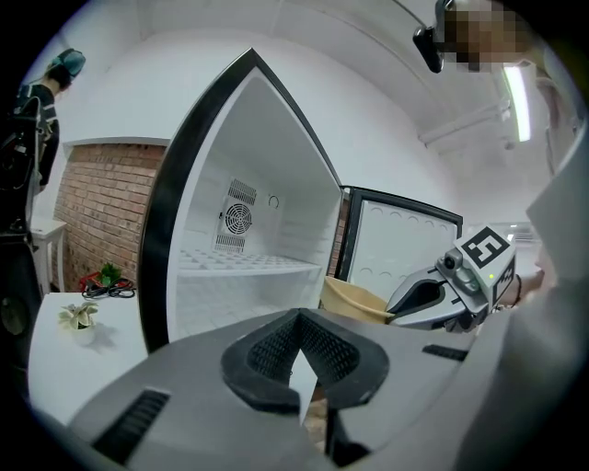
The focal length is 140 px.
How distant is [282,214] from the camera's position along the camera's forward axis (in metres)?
0.501

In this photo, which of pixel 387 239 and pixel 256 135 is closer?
pixel 256 135

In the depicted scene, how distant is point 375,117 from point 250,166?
153.7 cm

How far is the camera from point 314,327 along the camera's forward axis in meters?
0.087

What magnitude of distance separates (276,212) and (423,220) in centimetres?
48.4

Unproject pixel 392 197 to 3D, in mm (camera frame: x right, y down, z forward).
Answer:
(290, -117, 360)

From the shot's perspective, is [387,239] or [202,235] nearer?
[202,235]

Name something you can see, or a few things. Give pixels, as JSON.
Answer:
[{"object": "container", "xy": [354, 299]}]

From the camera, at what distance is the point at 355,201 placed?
38.1 centimetres

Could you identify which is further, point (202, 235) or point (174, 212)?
point (202, 235)

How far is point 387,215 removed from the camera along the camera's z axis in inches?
14.39

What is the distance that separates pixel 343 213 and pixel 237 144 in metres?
0.326

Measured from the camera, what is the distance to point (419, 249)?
332mm

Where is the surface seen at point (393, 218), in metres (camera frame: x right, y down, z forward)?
(0.289, -0.053, 0.361)

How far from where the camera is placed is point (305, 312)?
0.341ft

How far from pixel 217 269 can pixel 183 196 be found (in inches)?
3.41

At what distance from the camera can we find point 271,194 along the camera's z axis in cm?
44.7

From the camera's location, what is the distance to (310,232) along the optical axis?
437mm
